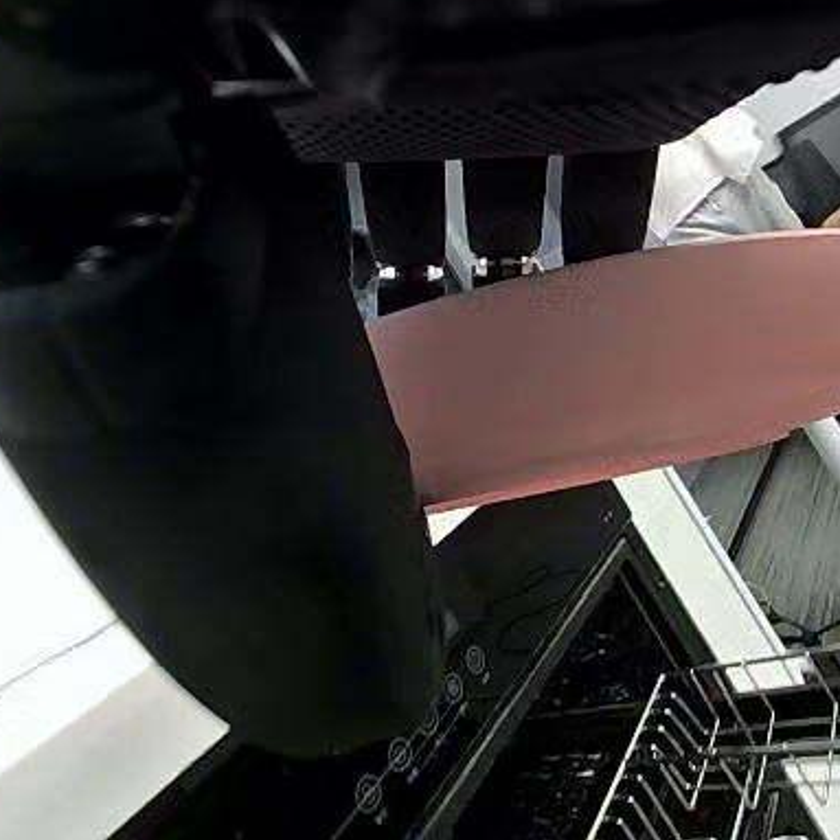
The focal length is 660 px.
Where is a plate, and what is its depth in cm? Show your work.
Position in the image: (676, 354)
Edges: (643, 253), (687, 461)
Size in pixels = √((687 − 643)² + (461 − 253)²) = 213 px
True size ≈ 3.1 cm
Distance = focal length × true size / size in pixels = 660 × 3.1 / 213 = 9.6 cm
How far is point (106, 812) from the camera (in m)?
0.240
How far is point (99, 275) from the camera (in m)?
0.047
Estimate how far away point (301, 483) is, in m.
0.060
